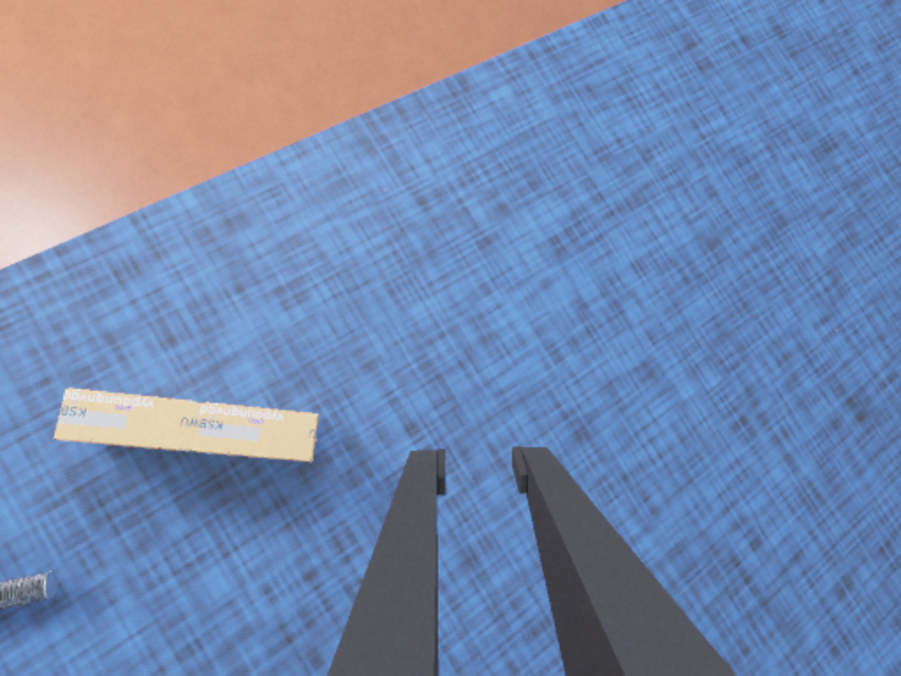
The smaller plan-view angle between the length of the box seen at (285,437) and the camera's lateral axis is 5°.
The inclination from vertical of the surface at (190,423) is 90°.
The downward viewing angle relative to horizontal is 73°.
